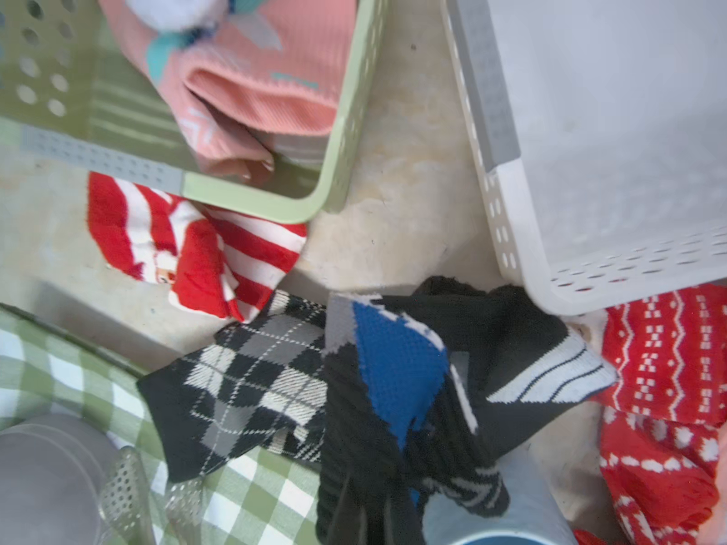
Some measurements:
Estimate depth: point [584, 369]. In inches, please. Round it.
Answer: Around 5 inches.
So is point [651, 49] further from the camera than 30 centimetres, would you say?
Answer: No
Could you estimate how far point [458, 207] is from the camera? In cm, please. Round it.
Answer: Roughly 21 centimetres from the viewpoint.
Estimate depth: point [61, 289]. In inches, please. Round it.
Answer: Roughly 10 inches from the viewpoint.
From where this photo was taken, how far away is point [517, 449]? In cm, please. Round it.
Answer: Point [517, 449] sits about 20 centimetres away.
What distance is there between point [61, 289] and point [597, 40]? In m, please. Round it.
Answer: approx 0.40 metres
